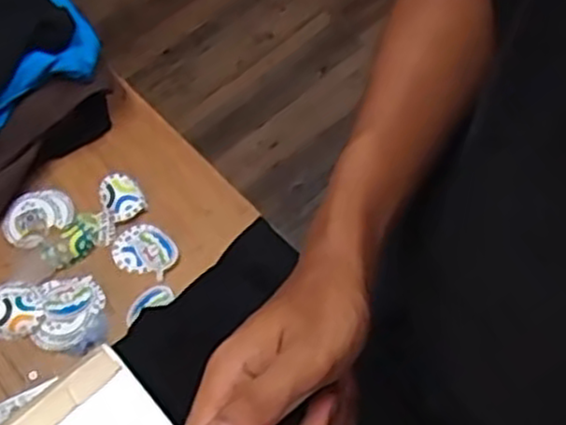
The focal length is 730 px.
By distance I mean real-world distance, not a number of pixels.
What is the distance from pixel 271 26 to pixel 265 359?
1.687m

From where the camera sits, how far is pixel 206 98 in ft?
5.943

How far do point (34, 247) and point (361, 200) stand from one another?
0.483 metres

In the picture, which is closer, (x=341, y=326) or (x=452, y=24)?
(x=341, y=326)

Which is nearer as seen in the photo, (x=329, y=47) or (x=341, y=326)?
(x=341, y=326)

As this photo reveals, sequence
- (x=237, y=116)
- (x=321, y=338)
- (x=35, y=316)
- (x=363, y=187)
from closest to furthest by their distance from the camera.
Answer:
(x=321, y=338), (x=363, y=187), (x=35, y=316), (x=237, y=116)

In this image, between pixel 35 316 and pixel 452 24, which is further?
pixel 35 316

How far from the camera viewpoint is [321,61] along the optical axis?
1878 millimetres

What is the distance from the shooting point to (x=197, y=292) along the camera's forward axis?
0.729 m

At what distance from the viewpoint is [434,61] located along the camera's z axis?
0.438m

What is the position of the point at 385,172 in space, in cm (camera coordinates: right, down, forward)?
(5.8, -2.3, 41.5)

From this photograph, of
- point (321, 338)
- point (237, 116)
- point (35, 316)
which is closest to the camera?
point (321, 338)

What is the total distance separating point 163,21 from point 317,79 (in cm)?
43.4

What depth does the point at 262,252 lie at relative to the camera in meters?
0.757

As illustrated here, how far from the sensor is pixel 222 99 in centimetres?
181.5

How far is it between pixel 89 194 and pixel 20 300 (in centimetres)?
13.4

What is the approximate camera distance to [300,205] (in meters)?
1.669

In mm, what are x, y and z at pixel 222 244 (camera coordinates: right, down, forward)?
(-63, 33, 772)

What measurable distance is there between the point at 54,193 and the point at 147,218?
10.9 centimetres

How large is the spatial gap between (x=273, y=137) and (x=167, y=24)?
0.440m

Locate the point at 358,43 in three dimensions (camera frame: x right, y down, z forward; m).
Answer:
(0.197, -0.442, 1.903)

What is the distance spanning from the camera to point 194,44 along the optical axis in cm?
188.8

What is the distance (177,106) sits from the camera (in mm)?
1800
